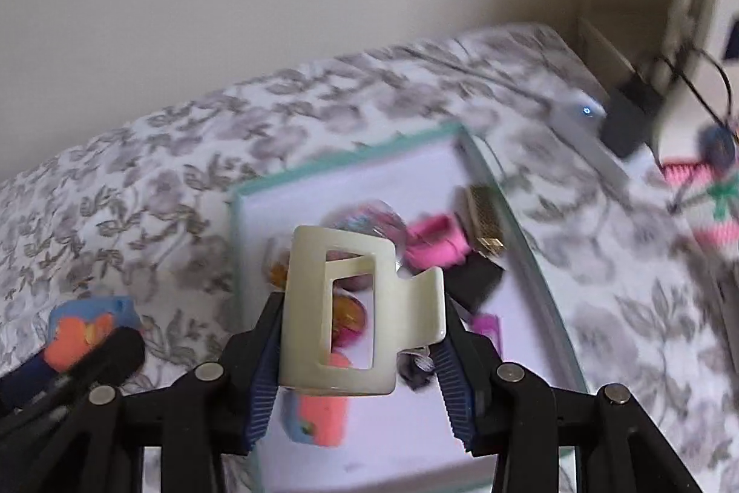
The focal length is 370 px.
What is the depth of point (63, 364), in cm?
13.0
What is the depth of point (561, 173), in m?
0.321
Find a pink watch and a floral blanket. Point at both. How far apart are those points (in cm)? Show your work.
Pink watch: pixel (437, 240), depth ≈ 26.1 cm
Floral blanket: pixel (128, 212), depth ≈ 41.7 cm
Offset in the image plane ≈ 35.2 cm
Depth offset = 41.7 − 26.1 = 15.6 cm
Total distance = √(offset in the image plane² + depth offset²) = √(35.2² + 15.6²) = 38.5 cm
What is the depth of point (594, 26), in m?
0.448
